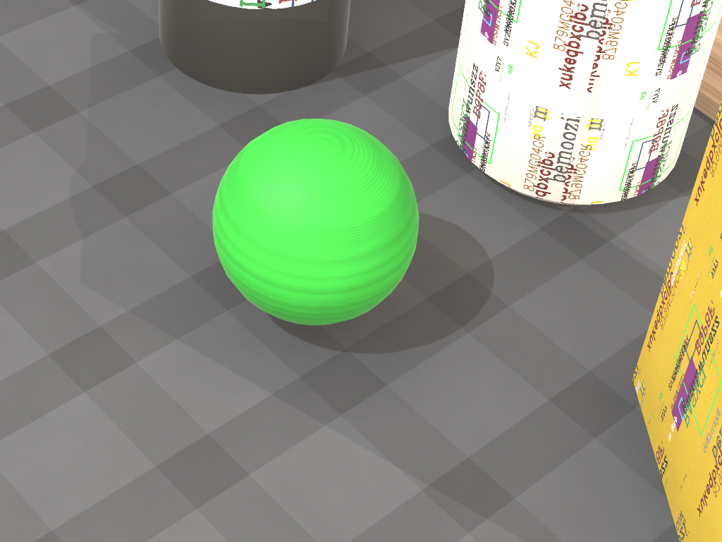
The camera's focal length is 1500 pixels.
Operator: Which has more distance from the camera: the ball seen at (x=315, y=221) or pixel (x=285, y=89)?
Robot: pixel (x=285, y=89)
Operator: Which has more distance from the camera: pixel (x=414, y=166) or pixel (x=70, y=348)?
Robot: pixel (x=414, y=166)
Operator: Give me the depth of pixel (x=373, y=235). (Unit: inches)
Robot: 18.0 in
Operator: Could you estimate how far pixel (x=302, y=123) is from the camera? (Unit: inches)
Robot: 18.6 in
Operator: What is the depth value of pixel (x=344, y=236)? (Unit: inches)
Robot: 17.9 in
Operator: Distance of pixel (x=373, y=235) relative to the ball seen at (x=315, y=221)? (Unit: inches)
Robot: 0.7 in
